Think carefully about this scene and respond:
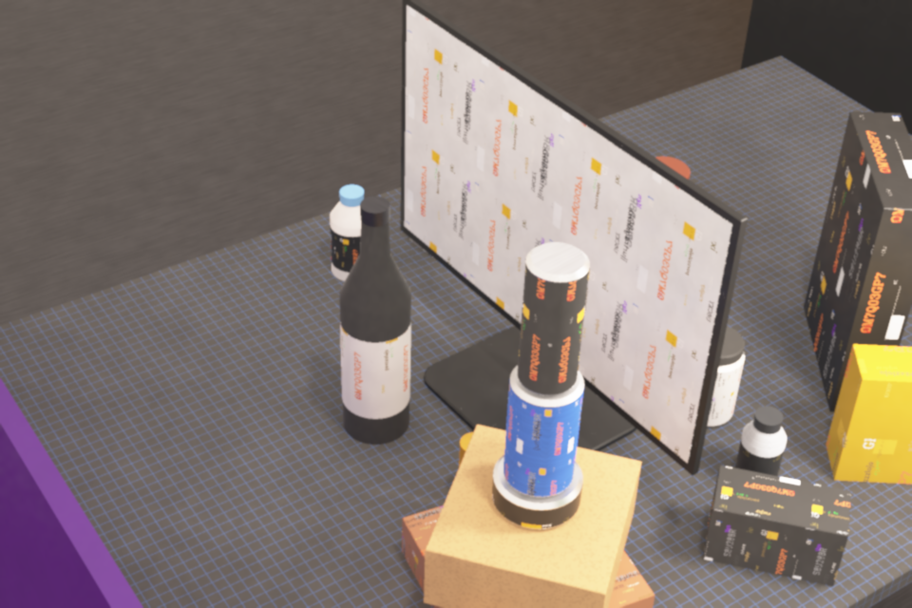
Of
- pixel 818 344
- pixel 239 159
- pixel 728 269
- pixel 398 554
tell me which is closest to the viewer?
pixel 728 269

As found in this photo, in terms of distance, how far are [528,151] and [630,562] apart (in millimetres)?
428

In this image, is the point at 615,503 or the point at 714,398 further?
the point at 714,398

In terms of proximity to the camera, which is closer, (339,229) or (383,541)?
(383,541)

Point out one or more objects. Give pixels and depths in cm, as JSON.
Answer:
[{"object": "bottle", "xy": [375, 335], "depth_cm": 150.5}, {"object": "monitor", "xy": [583, 191], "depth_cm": 142.4}]

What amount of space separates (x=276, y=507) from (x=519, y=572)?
13.23 inches

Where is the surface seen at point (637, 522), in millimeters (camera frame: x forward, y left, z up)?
(1526, -194, -233)

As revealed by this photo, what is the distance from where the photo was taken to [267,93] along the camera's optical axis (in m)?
3.48

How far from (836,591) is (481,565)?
0.40 metres

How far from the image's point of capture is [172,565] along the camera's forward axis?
146.0 centimetres

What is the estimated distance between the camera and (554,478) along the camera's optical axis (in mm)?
1308

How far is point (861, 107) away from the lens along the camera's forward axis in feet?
7.25

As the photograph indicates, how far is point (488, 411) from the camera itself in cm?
163.8

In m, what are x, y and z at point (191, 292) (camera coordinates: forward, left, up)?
(1.806, 0.333, 0.015)

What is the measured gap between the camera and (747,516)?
1.44 metres

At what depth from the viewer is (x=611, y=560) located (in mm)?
1315

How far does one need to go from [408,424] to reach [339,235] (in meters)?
0.29

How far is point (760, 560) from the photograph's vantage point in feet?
4.82
